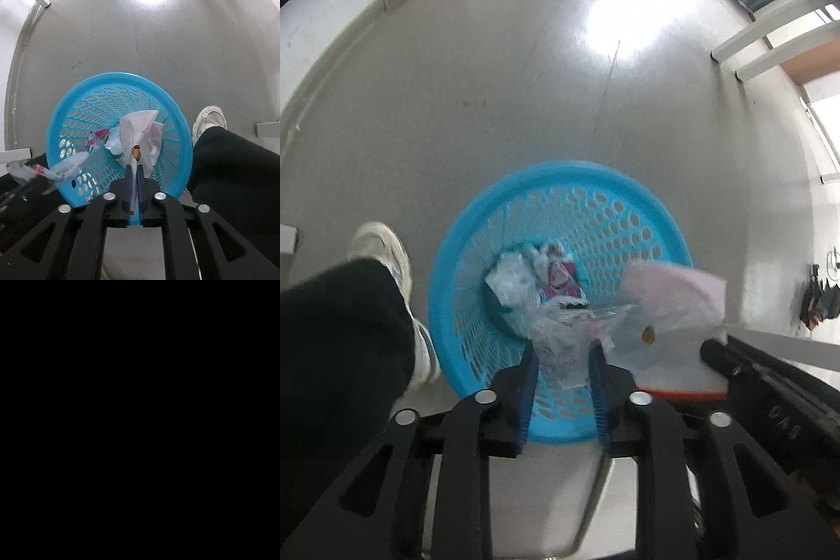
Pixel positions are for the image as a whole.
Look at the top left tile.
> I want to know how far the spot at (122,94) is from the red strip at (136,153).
0.183 m.
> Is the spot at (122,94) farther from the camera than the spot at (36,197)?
Yes.
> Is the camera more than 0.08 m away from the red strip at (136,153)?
Yes.
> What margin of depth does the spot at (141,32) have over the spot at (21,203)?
0.361 m.
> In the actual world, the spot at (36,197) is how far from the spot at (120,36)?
0.588 m.
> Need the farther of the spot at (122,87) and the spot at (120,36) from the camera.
The spot at (120,36).
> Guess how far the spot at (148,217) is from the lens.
0.069 m.
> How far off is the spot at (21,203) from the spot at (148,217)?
0.106 m.
